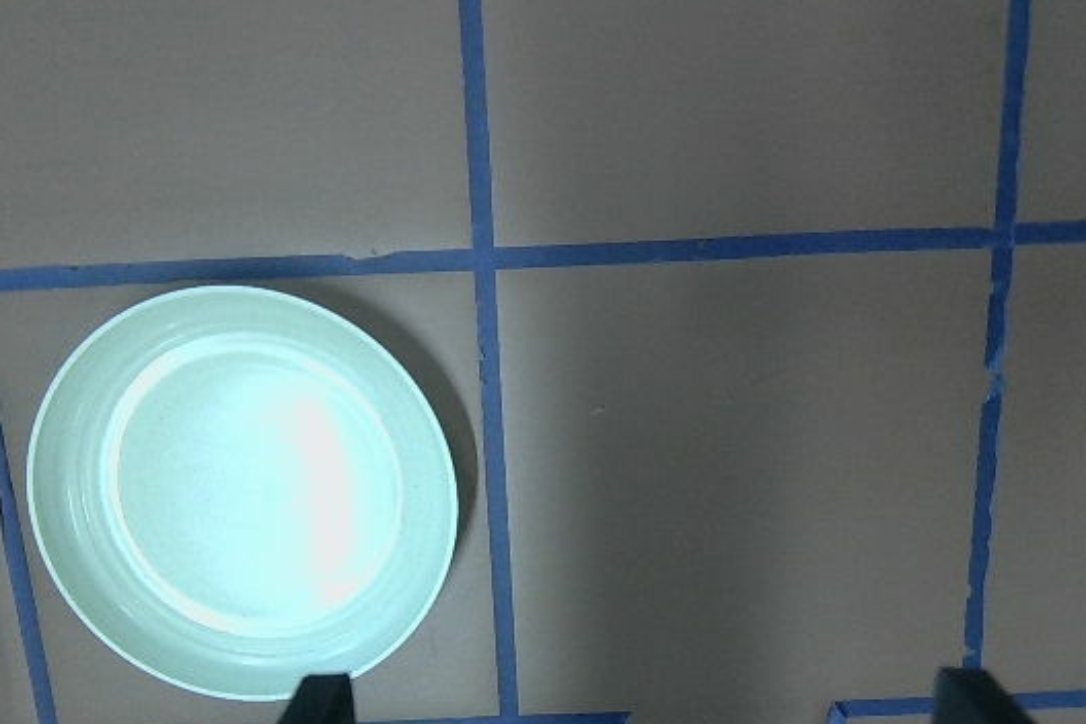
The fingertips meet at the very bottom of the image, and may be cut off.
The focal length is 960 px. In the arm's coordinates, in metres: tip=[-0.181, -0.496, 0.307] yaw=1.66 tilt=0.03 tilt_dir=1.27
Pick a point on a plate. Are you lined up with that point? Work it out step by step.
Plate: at (241, 480)
Going straight down, the gripper lands at: (591, 405)
Gap right in the picture ≈ -0.170 m
Gap up in the picture ≈ -0.032 m
Picture right, in the arm's axes = (cos(yaw), sin(yaw)) = (cos(1.66), sin(1.66)) = (-0.089, 0.996)
Picture up, in the arm's axes = (-sin(yaw), cos(yaw)) = (-0.996, -0.089)
Move = gap right × picture right + gap up × picture up = -0.170 × (-0.089, 0.996) + (-0.032) × (-0.996, -0.089) = (0.047, -0.166) m
Target = tip + move = (-0.181, -0.496) + (0.047, -0.166) = (-0.134, -0.662) m
Length of the move = √(0.047² + (-0.166)²) = 0.173 m
Lined up (within 0.02 m)? 0.173 ≥ 0.02, so no
